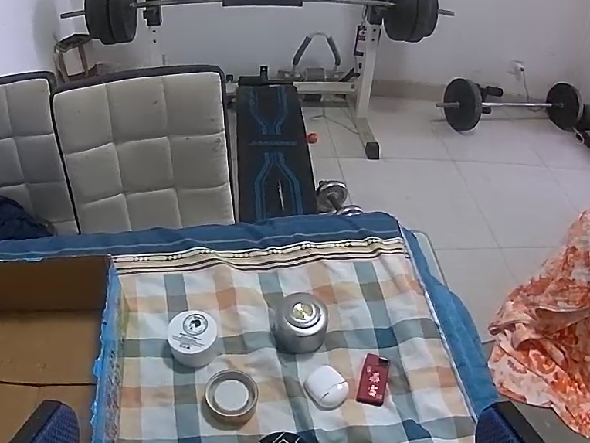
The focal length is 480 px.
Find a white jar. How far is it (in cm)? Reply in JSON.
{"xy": [194, 339], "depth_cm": 59.9}
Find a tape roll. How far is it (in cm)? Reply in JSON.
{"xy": [231, 396], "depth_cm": 56.3}
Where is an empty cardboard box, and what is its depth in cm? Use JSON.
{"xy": [3, 385], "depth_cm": 55.8}
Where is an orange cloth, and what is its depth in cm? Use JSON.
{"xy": [582, 331], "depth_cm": 88.0}
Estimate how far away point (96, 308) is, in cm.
64.5
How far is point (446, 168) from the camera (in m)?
2.111
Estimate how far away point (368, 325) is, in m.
0.641
